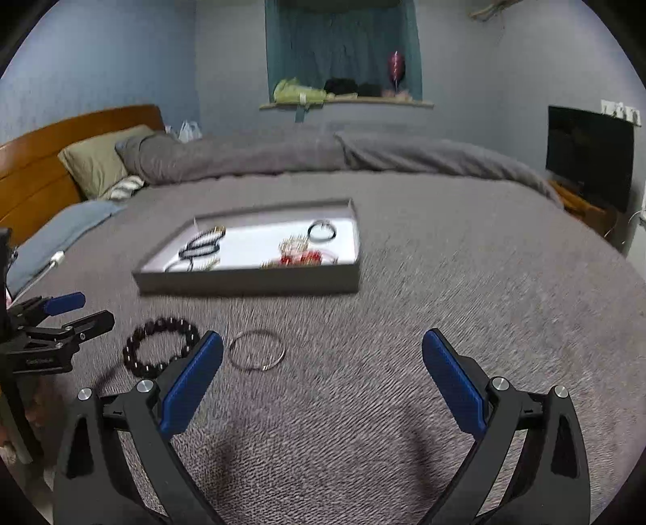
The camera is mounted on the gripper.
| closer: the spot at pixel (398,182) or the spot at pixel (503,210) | The spot at pixel (503,210) |
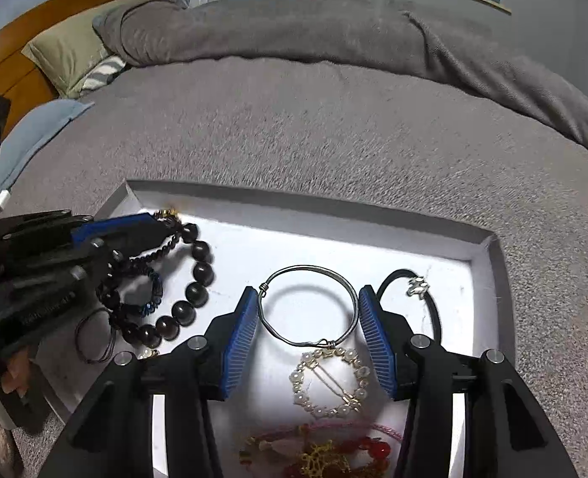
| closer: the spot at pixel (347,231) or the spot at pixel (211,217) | The spot at pixel (347,231) |
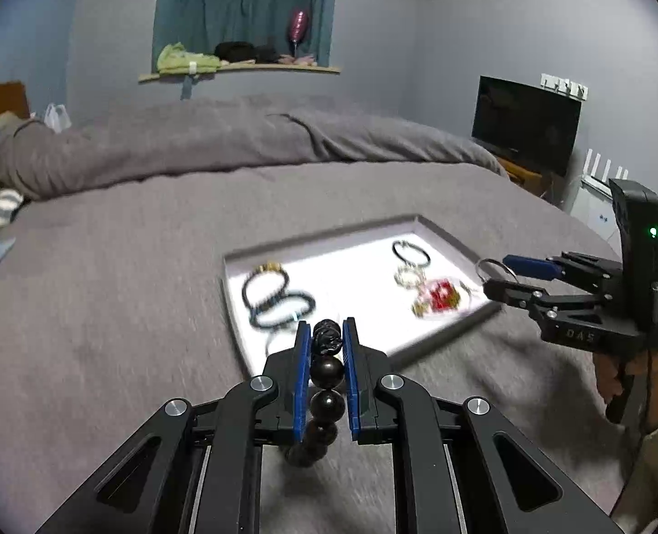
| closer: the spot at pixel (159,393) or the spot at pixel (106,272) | The spot at pixel (159,393) |
